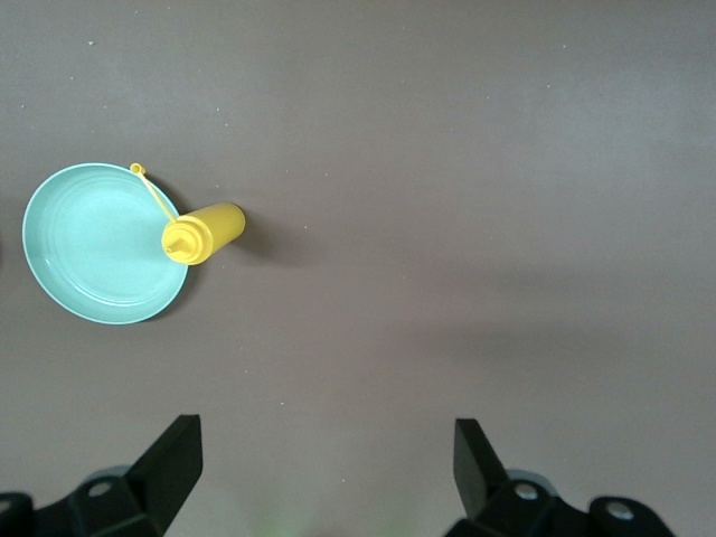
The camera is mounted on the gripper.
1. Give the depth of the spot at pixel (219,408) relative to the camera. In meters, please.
The range from the camera to the spot at pixel (219,408) is 0.604 m.
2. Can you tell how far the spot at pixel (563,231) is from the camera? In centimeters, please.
The spot at pixel (563,231) appears at a camera distance of 54.9 cm.
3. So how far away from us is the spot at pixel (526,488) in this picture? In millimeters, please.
In camera coordinates, the spot at pixel (526,488) has a depth of 103 mm.
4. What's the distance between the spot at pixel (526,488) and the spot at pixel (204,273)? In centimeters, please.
Taking depth into account, the spot at pixel (526,488) and the spot at pixel (204,273) are 51.5 cm apart.
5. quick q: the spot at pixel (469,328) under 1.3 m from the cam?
yes
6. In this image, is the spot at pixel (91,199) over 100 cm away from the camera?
no
